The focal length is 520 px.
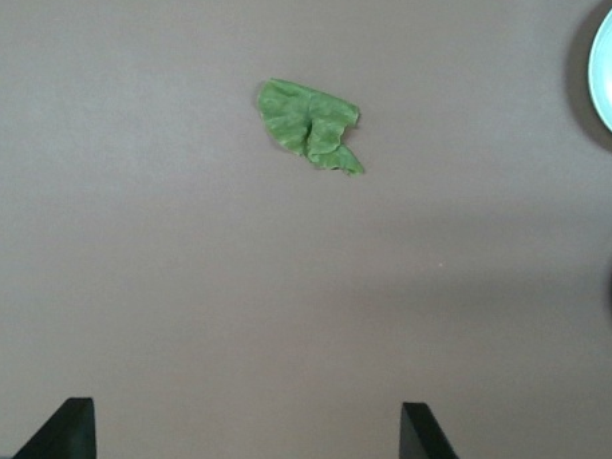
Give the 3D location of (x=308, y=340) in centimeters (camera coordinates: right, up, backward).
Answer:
(0.3, -13.7, -63.9)

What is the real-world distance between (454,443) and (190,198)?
0.448m

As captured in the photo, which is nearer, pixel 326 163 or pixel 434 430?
pixel 434 430

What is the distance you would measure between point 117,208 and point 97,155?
6.6cm

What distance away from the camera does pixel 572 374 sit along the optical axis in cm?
65.1

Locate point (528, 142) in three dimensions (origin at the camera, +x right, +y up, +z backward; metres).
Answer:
(0.259, 0.102, -0.617)

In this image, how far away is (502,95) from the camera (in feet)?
2.001

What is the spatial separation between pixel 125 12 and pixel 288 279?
0.365m

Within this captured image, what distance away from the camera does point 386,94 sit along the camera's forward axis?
0.607 meters

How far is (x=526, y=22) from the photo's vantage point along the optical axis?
1.969 feet

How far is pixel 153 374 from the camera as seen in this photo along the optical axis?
640 mm

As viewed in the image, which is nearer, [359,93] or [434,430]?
[434,430]

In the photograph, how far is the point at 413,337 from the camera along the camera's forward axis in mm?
641

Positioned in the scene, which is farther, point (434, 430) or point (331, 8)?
point (331, 8)

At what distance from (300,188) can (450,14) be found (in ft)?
0.857

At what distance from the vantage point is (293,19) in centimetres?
59.4

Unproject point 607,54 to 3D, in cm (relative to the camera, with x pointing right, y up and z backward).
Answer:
(33.9, 19.8, -59.9)

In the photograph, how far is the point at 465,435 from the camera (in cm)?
65.7

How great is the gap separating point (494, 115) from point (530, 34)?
3.89 inches

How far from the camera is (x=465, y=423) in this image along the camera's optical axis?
2.150 ft

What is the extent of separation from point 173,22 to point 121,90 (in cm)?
10.0
